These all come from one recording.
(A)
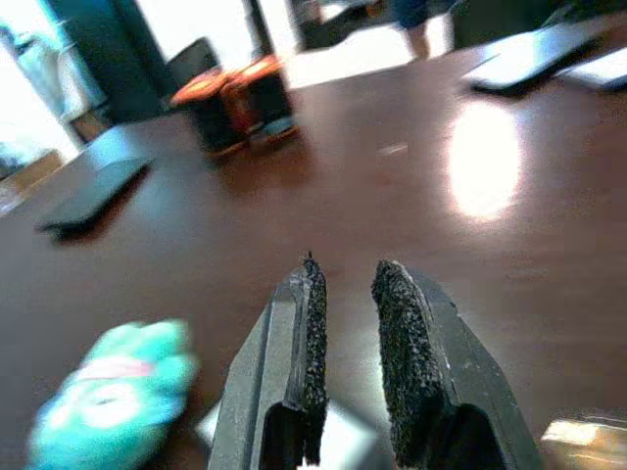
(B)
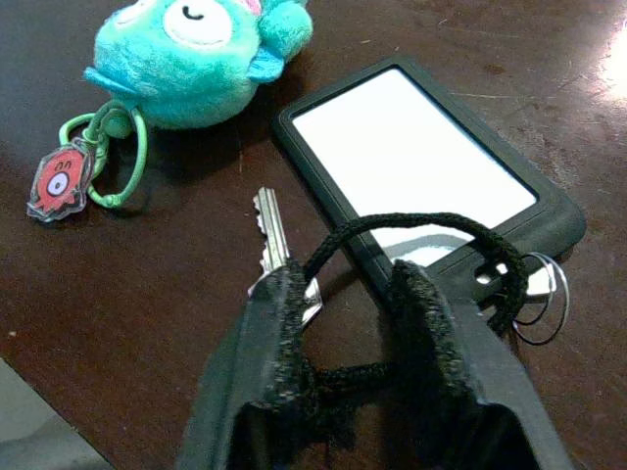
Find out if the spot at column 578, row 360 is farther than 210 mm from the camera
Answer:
no
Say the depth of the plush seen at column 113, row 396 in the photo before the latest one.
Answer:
195 mm
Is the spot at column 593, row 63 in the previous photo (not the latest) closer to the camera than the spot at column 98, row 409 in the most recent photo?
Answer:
no
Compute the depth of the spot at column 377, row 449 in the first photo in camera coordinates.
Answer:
165 mm
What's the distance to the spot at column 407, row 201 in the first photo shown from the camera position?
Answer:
303 mm
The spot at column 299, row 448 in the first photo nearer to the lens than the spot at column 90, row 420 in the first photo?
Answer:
yes
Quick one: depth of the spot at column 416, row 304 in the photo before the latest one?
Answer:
84 mm
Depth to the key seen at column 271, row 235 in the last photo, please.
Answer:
134 mm
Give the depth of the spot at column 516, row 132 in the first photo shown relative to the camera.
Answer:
334 mm
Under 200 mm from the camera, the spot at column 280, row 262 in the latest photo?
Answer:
yes
